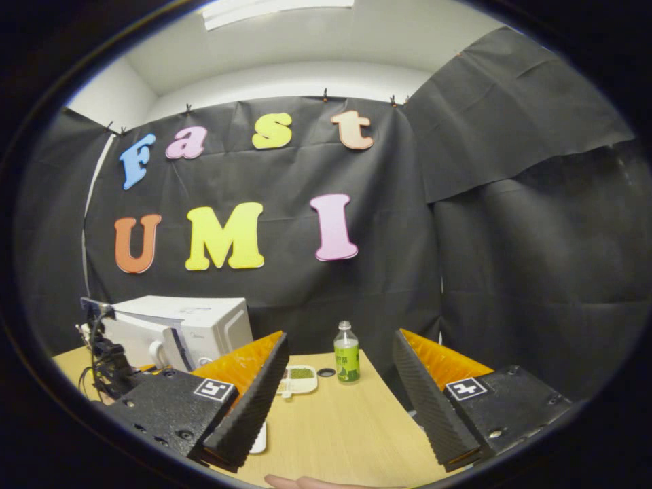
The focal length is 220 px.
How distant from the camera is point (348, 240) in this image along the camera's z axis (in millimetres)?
823

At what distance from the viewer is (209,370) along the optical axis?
8.1cm

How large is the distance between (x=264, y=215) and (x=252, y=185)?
6.25 inches

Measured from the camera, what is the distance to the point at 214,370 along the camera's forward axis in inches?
3.25

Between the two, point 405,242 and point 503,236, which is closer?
point 503,236

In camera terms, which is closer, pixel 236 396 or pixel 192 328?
pixel 236 396

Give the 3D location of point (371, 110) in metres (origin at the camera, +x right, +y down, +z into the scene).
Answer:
(0.232, -0.800, 0.916)

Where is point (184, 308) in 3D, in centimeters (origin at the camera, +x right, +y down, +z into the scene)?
(-39.8, 19.8, 48.9)

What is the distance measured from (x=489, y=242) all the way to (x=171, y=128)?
153.9cm

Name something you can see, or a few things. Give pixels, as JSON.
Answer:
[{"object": "wooden table", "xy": [338, 428]}]

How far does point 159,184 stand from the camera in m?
0.760

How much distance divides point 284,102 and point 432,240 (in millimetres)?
1051

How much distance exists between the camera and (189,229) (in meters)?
0.779

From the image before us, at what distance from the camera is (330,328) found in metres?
0.776

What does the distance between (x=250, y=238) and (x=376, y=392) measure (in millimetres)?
719

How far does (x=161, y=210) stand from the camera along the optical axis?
0.755m

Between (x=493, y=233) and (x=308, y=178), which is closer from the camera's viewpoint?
(x=493, y=233)

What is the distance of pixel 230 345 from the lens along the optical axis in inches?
17.17
